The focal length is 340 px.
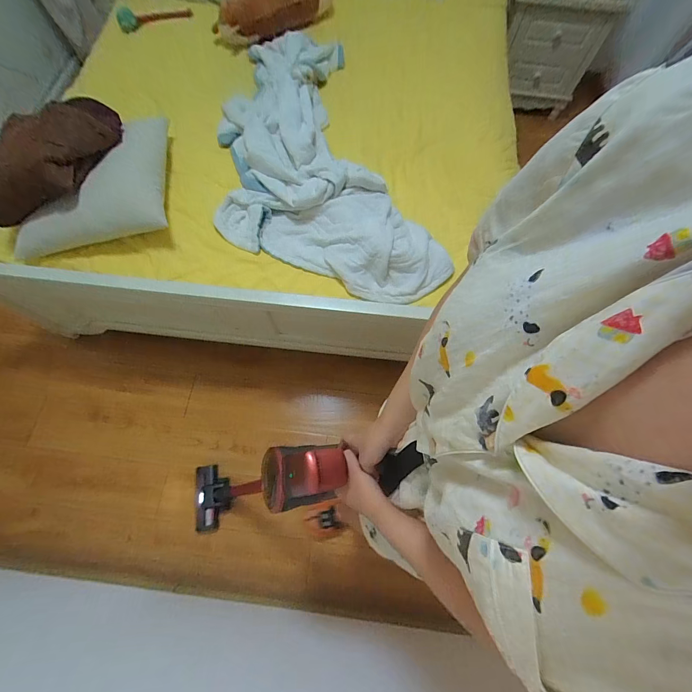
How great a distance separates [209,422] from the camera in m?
1.360

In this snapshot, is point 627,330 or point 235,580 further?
point 235,580

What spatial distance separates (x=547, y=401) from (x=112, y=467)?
152.9 cm

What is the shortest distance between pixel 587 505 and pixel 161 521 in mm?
1438

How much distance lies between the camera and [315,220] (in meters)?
1.003

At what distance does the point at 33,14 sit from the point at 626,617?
300.8cm

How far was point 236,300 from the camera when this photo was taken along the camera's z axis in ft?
3.080

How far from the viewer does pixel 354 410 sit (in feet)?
4.538

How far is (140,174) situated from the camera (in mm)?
930

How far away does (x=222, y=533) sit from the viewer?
124.3cm

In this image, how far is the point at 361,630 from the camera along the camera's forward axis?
107.3 centimetres

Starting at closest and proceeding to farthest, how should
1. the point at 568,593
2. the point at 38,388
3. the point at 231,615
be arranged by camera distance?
the point at 568,593 → the point at 231,615 → the point at 38,388

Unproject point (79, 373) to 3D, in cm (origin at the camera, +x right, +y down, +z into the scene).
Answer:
(-108.7, 11.3, 138.1)

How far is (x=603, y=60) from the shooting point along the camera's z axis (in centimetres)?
134.9

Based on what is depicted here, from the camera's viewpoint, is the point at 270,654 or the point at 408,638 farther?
the point at 408,638

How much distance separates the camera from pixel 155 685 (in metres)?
0.809

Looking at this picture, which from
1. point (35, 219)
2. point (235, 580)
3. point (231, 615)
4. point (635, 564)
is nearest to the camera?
point (635, 564)

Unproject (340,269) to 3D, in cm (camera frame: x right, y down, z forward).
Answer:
(-1.4, -21.9, 97.1)

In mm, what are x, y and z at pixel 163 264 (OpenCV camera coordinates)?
(-539, -243, 1004)

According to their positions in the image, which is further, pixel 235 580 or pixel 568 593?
pixel 235 580

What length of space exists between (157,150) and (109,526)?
4.156 feet

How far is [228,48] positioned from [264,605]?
1969mm

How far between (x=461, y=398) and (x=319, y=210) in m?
0.841
